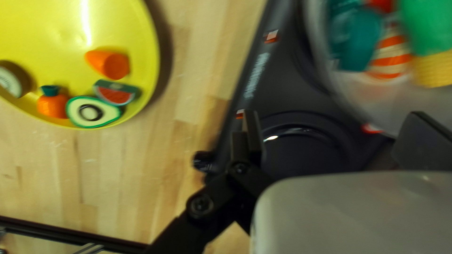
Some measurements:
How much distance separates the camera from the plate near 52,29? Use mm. ~307 mm
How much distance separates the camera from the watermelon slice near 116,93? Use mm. ~326 mm
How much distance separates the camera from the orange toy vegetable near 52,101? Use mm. ~329 mm
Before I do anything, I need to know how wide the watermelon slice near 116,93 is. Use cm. ~3.0 cm
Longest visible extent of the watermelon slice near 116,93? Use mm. ~54 mm
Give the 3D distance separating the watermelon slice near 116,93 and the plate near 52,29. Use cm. ~10.7 cm
